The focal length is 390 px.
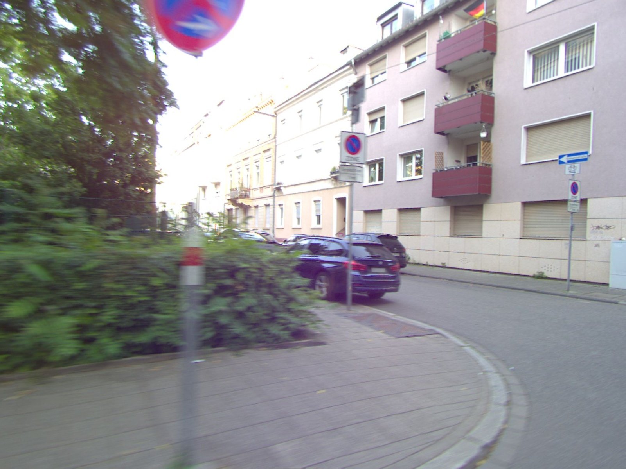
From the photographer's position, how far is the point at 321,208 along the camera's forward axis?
26667mm

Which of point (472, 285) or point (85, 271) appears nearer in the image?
point (85, 271)

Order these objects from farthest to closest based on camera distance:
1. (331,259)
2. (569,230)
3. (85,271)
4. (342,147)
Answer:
(569,230) > (331,259) > (342,147) > (85,271)

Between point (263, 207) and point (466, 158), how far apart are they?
2020 cm

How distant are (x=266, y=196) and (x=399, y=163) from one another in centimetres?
1598

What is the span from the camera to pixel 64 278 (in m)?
3.59

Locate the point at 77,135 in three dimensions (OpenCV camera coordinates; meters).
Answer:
(-7.70, -3.12, 12.29)

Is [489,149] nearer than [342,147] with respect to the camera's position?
No

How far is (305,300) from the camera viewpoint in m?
5.56

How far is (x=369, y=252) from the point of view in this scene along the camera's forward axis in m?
8.67

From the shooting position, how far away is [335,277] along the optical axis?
8327 millimetres

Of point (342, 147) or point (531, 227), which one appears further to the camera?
point (531, 227)

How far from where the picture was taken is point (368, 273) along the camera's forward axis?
27.0ft

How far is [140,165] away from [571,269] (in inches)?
620

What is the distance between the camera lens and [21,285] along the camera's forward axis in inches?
133

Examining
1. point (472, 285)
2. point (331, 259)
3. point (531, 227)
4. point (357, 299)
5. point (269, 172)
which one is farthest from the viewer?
point (269, 172)

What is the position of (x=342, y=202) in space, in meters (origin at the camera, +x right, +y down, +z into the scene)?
(1.98, -2.05, 25.94)

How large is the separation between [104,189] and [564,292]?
15344 millimetres

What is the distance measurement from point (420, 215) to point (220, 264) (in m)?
16.0

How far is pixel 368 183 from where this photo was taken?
73.3 feet

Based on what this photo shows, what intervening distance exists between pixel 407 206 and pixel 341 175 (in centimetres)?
1334

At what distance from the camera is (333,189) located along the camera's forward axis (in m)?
25.5

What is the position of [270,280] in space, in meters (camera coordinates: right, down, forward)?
(-0.55, 0.57, 4.97)
